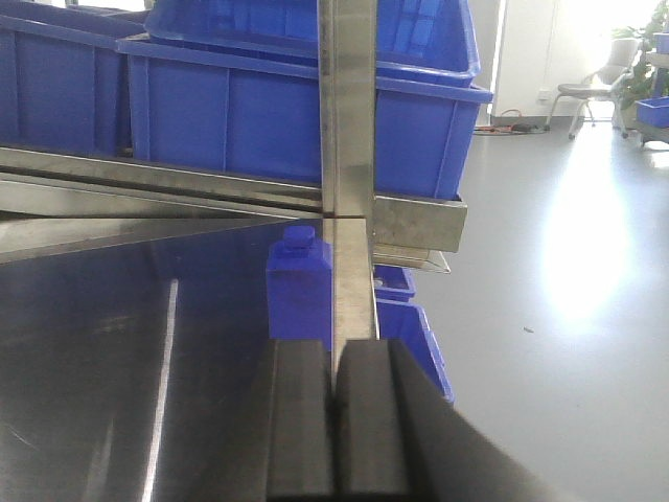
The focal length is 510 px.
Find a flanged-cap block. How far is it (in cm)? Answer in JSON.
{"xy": [301, 287], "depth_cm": 35.7}
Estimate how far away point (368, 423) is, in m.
0.09
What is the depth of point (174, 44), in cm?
63.4
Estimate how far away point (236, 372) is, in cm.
35.3
